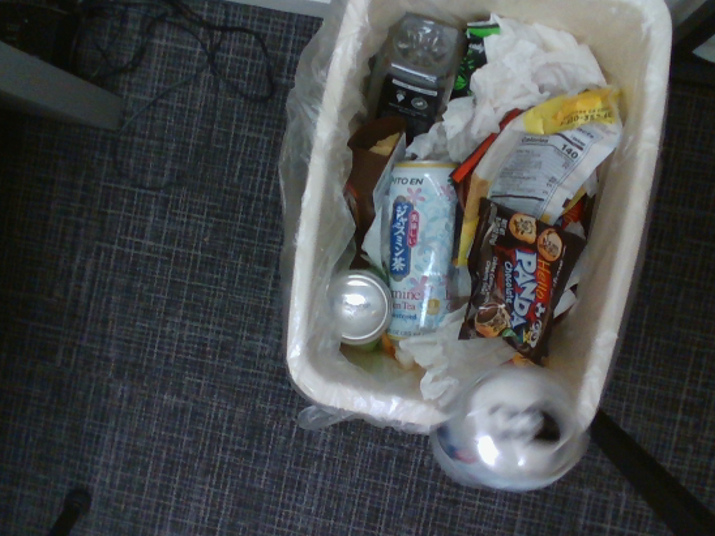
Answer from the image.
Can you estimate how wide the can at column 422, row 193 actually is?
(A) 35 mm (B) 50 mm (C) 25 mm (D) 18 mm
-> B
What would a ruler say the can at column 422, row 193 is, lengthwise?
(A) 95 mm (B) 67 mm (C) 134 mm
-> C
